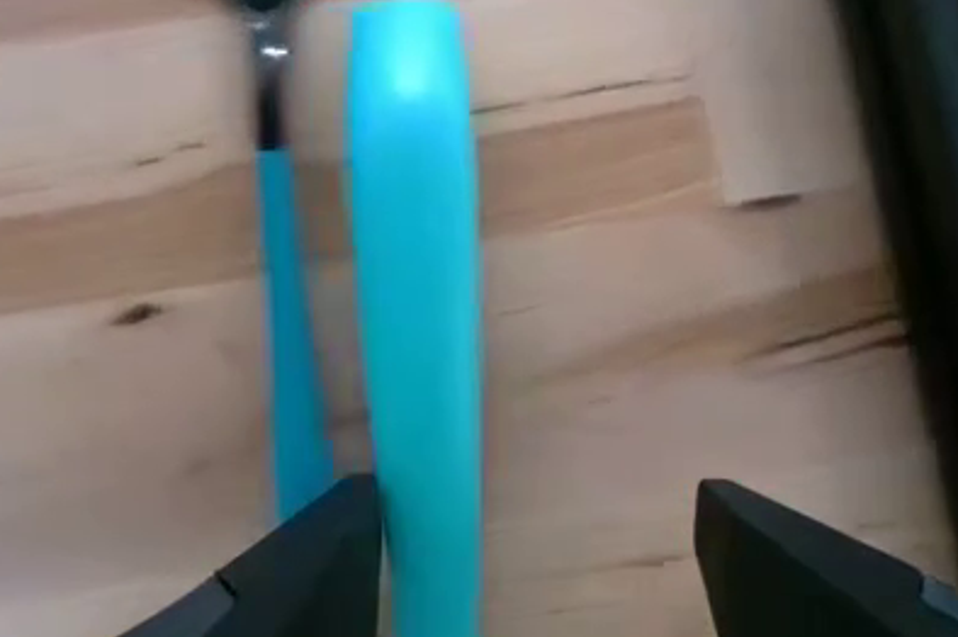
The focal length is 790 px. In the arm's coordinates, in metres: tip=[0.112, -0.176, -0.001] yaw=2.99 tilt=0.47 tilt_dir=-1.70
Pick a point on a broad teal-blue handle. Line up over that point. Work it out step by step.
Broad teal-blue handle: at (419, 460)
Where the gripper would land: (553, 498)
Error right in the picture ≈ -0.019 m
Error up in the picture ≈ 0.006 m
Picture right, in the arm's axes = (cos(yaw), sin(yaw)) = (cos(2.99), sin(2.99)) = (-0.989, 0.151)
Picture up, in the arm's axes = (-sin(yaw), cos(yaw)) = (-0.151, -0.989)
Move = error right × picture right + error up × picture up = -0.019 × (-0.989, 0.151) + 0.006 × (-0.151, -0.989) = (0.018, -0.009) m
New position = tip + move = (0.112, -0.176) + (0.018, -0.009) = (0.130, -0.185) m
Distance to move = √(0.018² + (-0.009)²) = 0.02012 m
Already lined up (within 0.02 m)? 0.02012 ≥ 0.02, so no
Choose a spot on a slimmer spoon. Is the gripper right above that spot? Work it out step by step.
Slimmer spoon: at (275, 178)
Where the gripper would land: (553, 498)
Error right in the picture ≈ -0.044 m
Error up in the picture ≈ 0.051 m
Picture right, in the arm's axes = (cos(yaw), sin(yaw)) = (cos(2.99), sin(2.99)) = (-0.989, 0.151)
Picture up, in the arm's axes = (-sin(yaw), cos(yaw)) = (-0.151, -0.989)
Move = error right × picture right + error up × picture up = -0.044 × (-0.989, 0.151) + 0.051 × (-0.151, -0.989) = (0.036, -0.057) m
New position = tip + move = (0.112, -0.176) + (0.036, -0.057) = (0.148, -0.233) m
Distance to move = √(0.036² + (-0.057)²) = 0.067 m
Lined up (within 0.02 m)? 0.067 ≥ 0.02, so no
